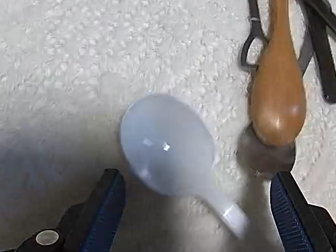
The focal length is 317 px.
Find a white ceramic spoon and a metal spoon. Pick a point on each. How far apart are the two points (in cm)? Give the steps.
White ceramic spoon: at (170, 151), depth ~ 12.5 cm
Metal spoon: at (267, 156), depth ~ 13.8 cm
Gap in the image plane ~ 4.3 cm
Depth gap = 13.8 - 12.5 = 1.3 cm
Straight-line distance = sqrt(gap in the image plane**2 + depth gap**2) = sqrt(4.3**2 + 1.3**2) = 4.5 cm
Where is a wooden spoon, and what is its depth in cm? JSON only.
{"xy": [278, 84], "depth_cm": 14.7}
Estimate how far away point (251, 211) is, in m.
0.13
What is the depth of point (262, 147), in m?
0.14
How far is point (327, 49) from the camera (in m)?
0.18
